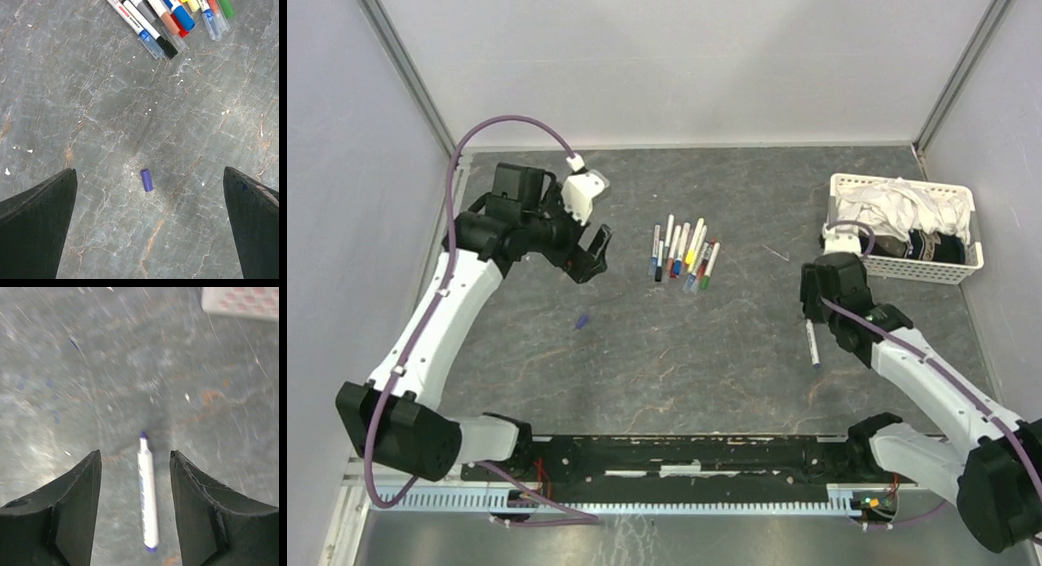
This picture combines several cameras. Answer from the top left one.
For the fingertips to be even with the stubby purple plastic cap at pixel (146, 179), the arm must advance 0.105 metres.
